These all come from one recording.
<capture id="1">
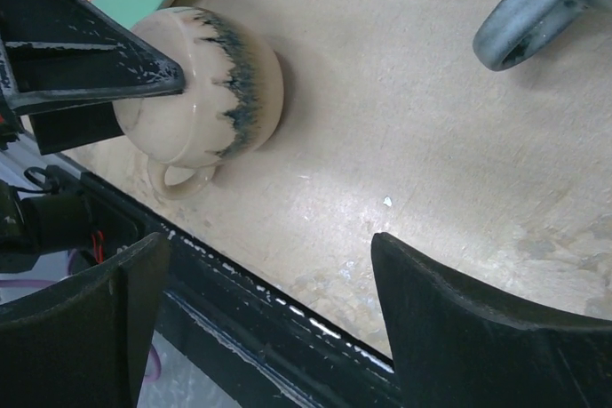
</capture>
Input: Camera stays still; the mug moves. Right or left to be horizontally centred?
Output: Right.
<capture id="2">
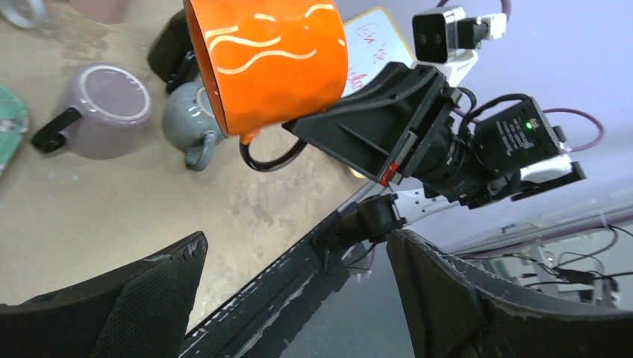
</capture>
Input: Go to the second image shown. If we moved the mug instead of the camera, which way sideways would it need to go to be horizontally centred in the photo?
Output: Right.
